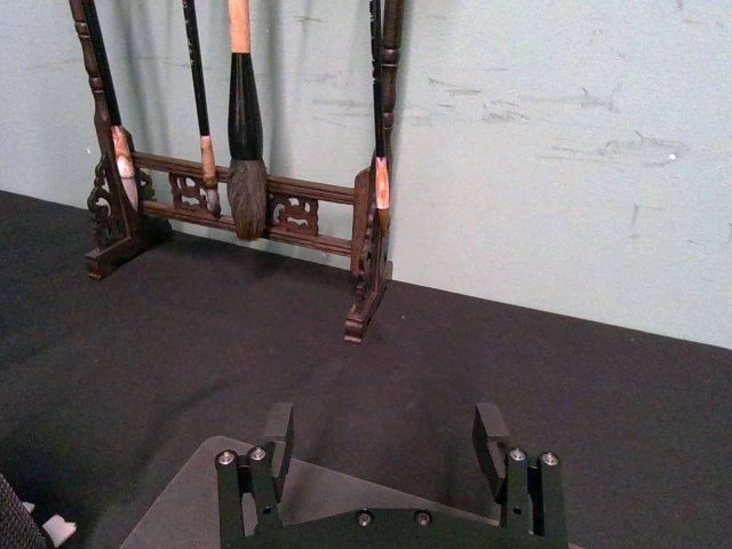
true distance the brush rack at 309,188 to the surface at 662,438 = 29.8 cm
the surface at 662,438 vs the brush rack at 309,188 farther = The brush rack at 309,188
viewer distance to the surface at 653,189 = 32.0 cm
